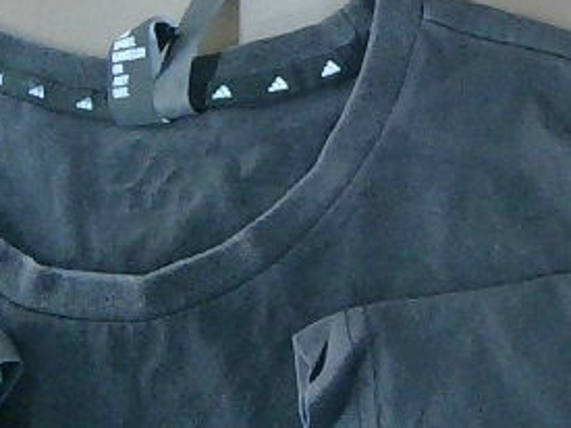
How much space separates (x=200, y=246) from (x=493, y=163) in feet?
0.352

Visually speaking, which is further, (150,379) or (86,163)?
(86,163)

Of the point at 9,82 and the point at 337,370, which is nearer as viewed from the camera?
the point at 337,370

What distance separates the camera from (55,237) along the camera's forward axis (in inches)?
14.57

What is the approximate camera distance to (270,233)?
33.4 centimetres

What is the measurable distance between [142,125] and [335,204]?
0.286 ft

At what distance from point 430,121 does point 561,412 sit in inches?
4.13

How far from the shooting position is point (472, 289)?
304mm

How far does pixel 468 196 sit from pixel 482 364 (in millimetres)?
56

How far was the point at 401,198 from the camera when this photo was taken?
0.323 metres

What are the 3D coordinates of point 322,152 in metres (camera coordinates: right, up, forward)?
(0.013, 0.021, 0.336)

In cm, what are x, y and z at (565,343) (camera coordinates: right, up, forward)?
(8.4, -3.9, 28.6)

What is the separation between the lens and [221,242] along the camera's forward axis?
0.344 m

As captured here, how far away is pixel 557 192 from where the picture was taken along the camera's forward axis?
0.999 ft

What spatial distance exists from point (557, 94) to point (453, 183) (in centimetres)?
4.6

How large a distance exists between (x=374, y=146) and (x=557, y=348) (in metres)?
0.092

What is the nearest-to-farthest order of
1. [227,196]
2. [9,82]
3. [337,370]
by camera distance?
[337,370] → [227,196] → [9,82]

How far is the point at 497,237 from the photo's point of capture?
307 mm

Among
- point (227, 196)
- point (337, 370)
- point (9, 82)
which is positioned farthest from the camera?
point (9, 82)

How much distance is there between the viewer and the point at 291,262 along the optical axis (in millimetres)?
330

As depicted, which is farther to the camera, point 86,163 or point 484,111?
point 86,163

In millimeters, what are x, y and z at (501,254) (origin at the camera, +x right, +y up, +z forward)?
(69, -13, 305)

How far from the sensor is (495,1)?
34.2 cm
